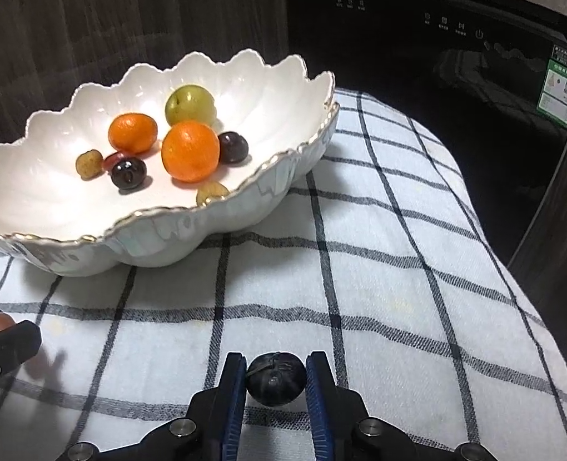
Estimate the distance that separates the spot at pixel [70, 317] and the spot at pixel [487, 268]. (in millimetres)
about 250 millimetres

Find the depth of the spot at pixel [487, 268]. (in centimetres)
about 17.8 centimetres

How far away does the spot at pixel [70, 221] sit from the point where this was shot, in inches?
about 8.9 inches

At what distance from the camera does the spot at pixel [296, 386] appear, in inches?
about 4.4 inches

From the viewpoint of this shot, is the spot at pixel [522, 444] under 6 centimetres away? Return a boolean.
false

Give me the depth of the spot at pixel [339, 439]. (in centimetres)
about 6.8 centimetres

